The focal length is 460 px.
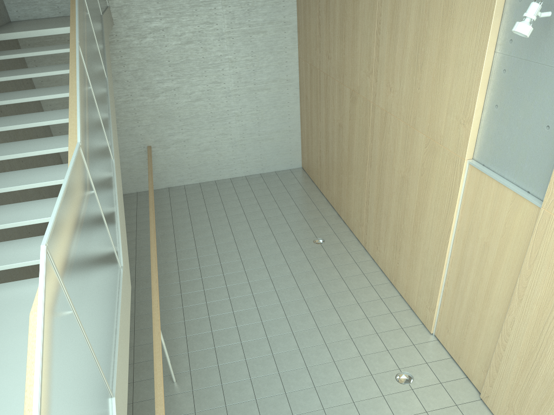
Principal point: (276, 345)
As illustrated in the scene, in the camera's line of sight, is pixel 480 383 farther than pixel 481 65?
Yes

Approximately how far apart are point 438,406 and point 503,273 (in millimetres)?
1445

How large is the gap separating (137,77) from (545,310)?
7909 mm

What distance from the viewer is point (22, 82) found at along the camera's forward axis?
7.31 meters

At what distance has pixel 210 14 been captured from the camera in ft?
25.7

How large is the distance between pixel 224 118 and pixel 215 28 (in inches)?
56.8

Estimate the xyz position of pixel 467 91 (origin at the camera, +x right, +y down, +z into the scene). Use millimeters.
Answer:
(1618, -2163, 3912)

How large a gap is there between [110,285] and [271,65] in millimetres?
7140

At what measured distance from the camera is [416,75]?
15.3 ft

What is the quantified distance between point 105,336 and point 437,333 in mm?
3850

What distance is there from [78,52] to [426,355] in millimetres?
4445

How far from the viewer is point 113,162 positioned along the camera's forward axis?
4613 millimetres

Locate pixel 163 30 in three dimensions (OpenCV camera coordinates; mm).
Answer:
(-1940, -5363, 7831)

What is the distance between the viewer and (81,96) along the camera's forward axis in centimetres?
364

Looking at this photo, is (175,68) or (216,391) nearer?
(216,391)

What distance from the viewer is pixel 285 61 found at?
8537 mm

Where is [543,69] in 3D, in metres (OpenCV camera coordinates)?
(1.84, -1.90, 3.17)

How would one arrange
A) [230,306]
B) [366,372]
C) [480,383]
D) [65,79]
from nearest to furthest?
[480,383], [366,372], [230,306], [65,79]

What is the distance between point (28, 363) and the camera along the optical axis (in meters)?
2.04

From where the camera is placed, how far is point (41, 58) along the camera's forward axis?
7.71m

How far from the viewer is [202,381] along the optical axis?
202 inches

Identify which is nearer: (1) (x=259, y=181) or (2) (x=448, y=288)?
(2) (x=448, y=288)

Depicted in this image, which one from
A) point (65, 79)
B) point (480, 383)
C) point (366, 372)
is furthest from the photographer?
point (65, 79)
